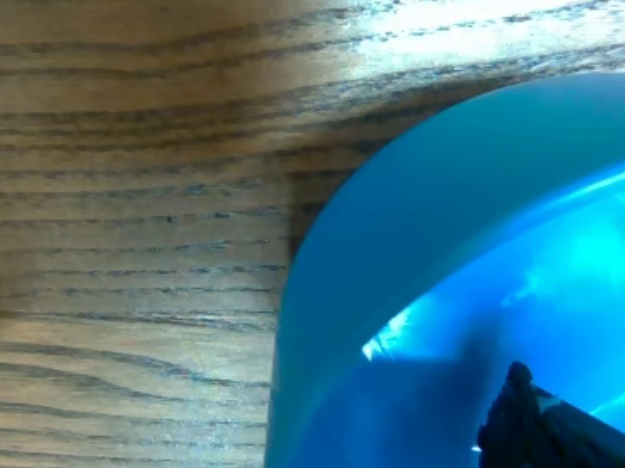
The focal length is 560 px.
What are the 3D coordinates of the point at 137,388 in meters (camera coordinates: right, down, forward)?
(-0.035, 0.031, 0.109)

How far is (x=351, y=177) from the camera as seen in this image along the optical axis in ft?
0.30

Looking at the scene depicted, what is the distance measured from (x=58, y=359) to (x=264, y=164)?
2.27 inches

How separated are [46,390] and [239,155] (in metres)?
0.06

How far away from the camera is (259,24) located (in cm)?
8.5

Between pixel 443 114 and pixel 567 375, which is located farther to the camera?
pixel 567 375

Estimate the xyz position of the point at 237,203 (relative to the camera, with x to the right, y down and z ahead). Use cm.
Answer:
(-1.3, -0.5, 9.6)

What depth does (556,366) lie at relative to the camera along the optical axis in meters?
0.11

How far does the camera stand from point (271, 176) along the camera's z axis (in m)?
0.09

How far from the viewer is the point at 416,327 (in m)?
0.10

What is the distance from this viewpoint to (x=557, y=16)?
88 millimetres

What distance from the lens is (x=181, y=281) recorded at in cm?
10.1

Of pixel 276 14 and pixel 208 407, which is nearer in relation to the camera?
pixel 276 14

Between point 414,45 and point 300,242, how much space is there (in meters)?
0.04

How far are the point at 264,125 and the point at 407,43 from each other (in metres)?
0.03

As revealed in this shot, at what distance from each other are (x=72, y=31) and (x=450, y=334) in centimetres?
8.4

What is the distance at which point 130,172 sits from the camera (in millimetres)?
93

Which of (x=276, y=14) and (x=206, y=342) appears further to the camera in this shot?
(x=206, y=342)

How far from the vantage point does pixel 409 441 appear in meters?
0.11

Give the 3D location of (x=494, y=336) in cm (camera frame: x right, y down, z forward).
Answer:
(3.3, 1.8, 10.7)
